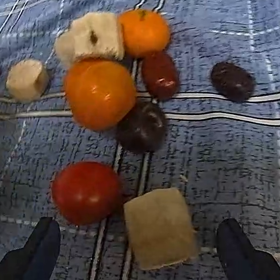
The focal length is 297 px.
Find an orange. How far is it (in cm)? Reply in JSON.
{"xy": [99, 93], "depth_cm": 13.1}
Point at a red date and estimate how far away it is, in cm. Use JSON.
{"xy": [159, 75], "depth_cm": 16.2}
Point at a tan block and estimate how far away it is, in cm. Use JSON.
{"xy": [162, 227], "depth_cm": 11.6}
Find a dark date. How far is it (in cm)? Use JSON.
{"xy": [141, 126], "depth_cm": 14.6}
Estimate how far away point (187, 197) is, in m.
0.14
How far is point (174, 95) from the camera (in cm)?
17.2
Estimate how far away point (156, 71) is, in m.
0.16
